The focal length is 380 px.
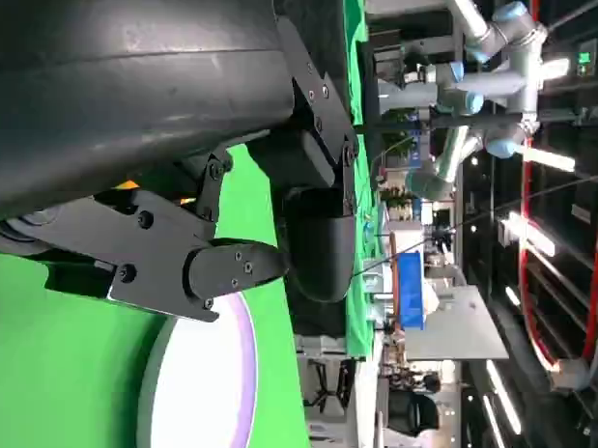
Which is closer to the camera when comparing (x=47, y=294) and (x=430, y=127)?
(x=47, y=294)

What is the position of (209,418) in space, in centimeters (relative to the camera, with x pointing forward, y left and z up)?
(35.5, 8.4, -18.3)

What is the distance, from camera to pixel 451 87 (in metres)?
1.487

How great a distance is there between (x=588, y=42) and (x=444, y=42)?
1.938 metres

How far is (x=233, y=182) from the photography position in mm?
468

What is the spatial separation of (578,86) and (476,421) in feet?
16.085

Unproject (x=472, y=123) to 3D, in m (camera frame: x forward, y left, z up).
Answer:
(0.867, -0.400, 0.233)

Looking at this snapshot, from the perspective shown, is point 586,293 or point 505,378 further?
point 505,378

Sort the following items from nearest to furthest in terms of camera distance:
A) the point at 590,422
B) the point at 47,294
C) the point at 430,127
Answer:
the point at 47,294 < the point at 430,127 < the point at 590,422

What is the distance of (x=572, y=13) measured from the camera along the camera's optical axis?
4966 millimetres

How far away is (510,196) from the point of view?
19.405ft

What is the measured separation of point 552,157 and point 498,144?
184.84 inches

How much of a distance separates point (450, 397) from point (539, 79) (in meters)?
5.232

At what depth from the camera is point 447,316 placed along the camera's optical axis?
1.566 m

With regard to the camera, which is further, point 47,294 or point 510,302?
point 510,302

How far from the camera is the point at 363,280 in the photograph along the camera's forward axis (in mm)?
1112

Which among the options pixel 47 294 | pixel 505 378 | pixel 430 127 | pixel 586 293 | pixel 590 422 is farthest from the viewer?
pixel 505 378

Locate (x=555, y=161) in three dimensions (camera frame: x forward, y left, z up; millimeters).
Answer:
(5370, -3669, 898)

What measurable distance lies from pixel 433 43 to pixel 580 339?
4.901 metres

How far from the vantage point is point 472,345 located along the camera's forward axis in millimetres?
1390

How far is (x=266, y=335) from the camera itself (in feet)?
1.804

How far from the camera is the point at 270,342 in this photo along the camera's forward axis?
568 millimetres

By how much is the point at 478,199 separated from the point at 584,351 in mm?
2561
